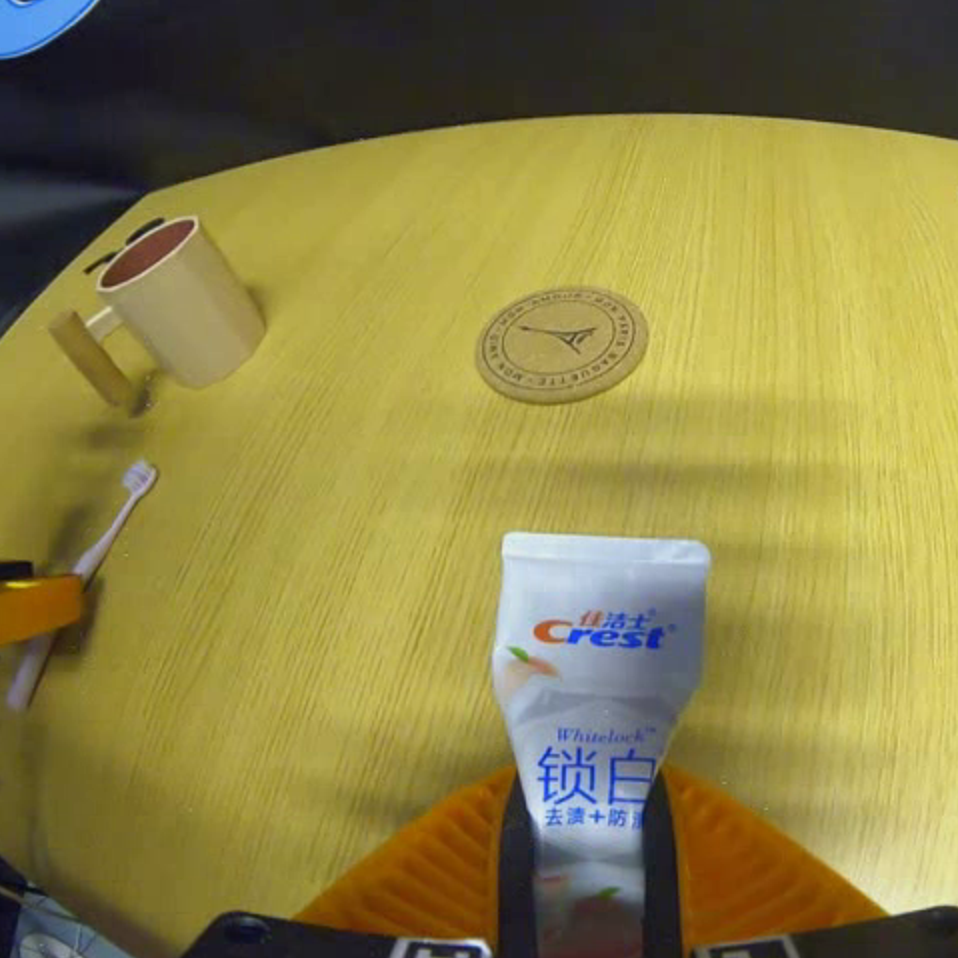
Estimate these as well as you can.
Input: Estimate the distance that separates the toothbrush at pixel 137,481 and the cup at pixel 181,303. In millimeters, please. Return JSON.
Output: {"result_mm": 129}
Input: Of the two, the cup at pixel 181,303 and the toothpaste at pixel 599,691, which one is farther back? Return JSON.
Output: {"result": "cup"}
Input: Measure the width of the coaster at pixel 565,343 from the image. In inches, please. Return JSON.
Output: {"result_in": 3.8}
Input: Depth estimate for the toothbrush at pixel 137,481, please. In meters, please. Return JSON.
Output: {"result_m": 0.338}
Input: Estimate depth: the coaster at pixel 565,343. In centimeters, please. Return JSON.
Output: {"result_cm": 34.0}
